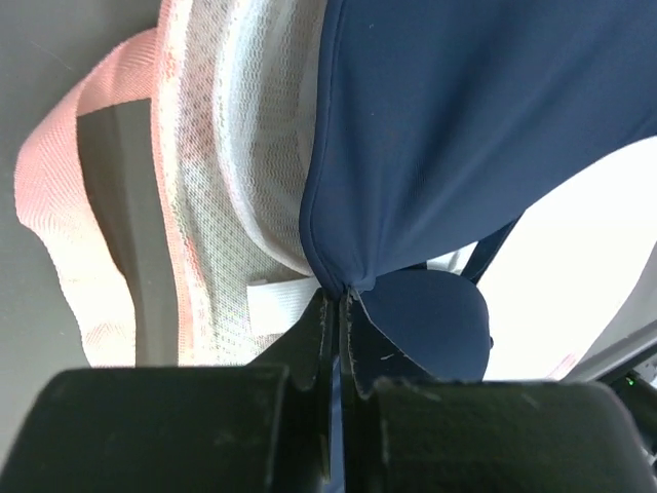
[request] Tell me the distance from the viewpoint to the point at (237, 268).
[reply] 0.139 m.
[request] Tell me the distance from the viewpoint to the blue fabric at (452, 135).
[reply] 0.146 m.
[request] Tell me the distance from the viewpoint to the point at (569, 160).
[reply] 0.182 m.
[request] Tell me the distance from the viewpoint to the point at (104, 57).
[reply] 0.111 m.
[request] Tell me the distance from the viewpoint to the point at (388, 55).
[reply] 0.127 m.
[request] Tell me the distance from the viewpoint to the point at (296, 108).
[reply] 0.129 m.
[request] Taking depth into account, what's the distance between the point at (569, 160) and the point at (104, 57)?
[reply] I'd say 0.187 m.
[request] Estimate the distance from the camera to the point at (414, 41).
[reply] The camera is 0.129 m from the point at (414, 41).
